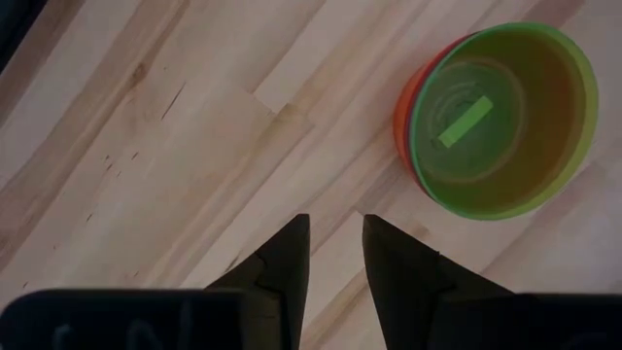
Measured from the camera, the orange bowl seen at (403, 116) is 19.7 cm away.
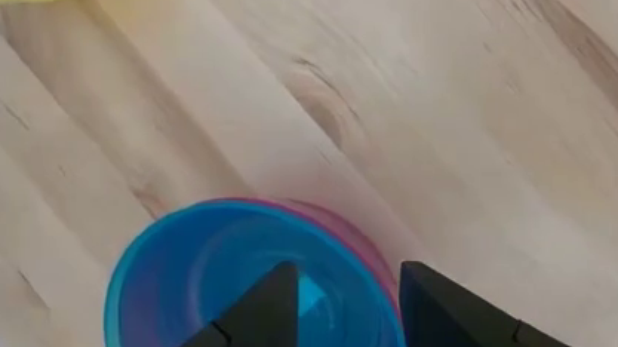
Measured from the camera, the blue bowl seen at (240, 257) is 20.9 cm away.
